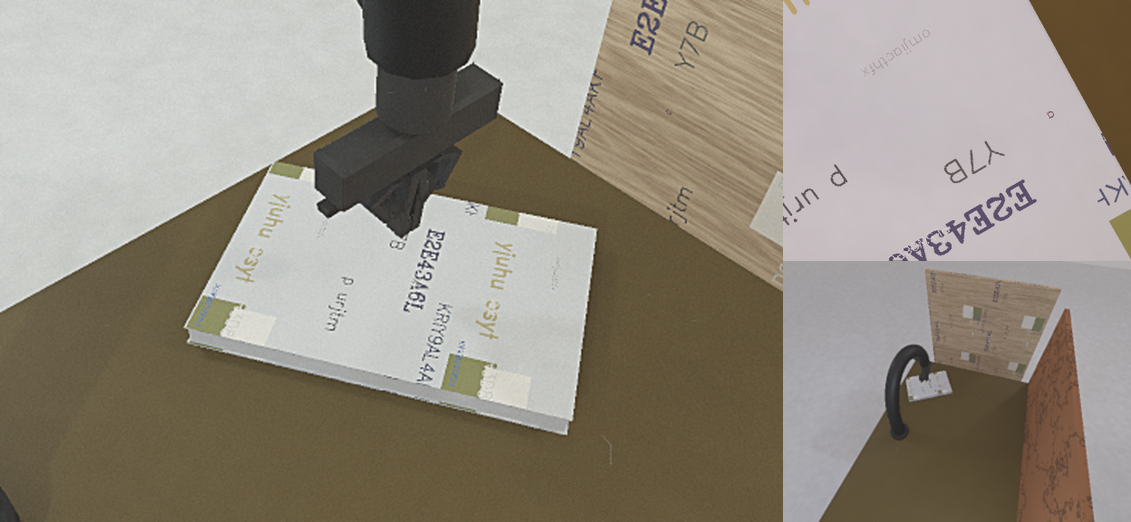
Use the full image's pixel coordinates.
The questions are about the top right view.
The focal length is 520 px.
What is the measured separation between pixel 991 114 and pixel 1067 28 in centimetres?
5.0

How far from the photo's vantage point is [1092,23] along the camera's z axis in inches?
8.86

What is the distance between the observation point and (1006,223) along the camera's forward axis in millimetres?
227

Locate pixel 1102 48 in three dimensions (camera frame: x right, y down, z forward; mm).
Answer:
(62, -35, 228)

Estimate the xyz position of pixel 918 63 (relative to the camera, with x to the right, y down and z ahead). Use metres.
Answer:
(-0.015, -0.027, 0.205)

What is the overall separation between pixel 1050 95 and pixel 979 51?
0.034 metres

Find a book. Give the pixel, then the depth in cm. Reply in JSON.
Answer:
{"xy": [893, 136], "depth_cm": 21.1}

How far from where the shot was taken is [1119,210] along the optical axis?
0.231 m

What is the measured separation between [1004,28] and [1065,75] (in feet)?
0.103

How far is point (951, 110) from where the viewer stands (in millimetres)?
211

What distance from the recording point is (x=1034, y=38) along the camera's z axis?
20.7 cm

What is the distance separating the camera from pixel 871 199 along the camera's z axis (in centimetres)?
21.8

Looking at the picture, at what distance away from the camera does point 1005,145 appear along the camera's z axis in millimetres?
217

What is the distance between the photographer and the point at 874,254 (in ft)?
0.737
